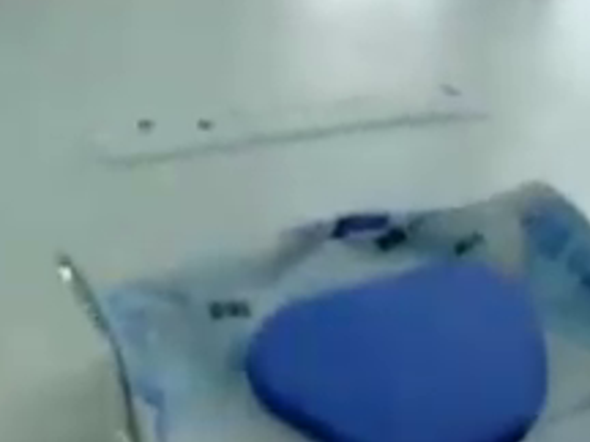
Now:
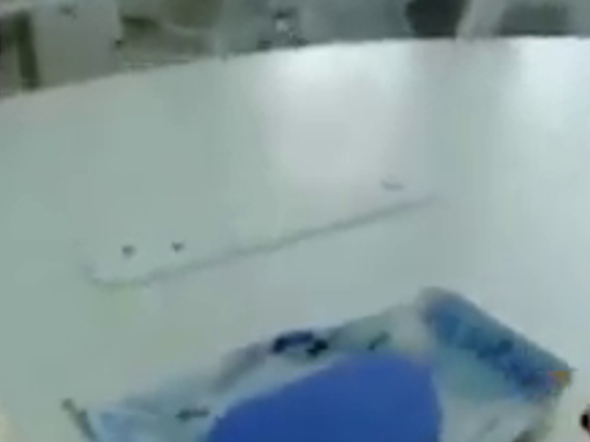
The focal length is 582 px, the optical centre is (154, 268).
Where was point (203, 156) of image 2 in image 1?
[237, 39]
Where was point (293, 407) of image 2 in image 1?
[360, 324]
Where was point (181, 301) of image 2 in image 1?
[210, 183]
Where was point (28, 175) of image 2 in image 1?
[36, 47]
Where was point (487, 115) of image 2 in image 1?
[544, 44]
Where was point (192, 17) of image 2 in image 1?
out of view
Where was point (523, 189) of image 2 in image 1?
out of view
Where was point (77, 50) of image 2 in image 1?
out of view
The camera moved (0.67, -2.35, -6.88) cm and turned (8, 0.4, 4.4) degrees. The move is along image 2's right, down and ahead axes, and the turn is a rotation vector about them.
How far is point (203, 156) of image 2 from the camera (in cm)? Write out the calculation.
In image 1: (237, 39)
Lens distortion: too large to triangulate
Estimated depth ≈ 54.8 cm
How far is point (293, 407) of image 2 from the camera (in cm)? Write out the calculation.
In image 1: (360, 324)
Lens distortion: too large to triangulate
Estimated depth ≈ 24.7 cm
